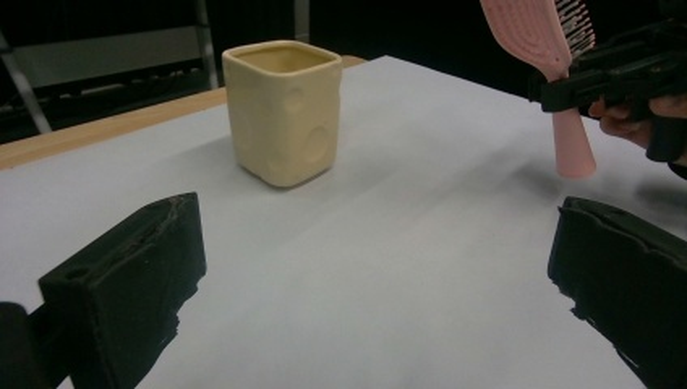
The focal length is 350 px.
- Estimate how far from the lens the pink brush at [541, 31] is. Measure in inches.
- 9.7 in from the camera.
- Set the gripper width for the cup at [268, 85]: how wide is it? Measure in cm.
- Somewhere near 9.8 cm.
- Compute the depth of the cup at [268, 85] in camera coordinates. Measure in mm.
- It's roughly 265 mm from the lens.
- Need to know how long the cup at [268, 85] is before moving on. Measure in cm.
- Around 13.8 cm, longest side.
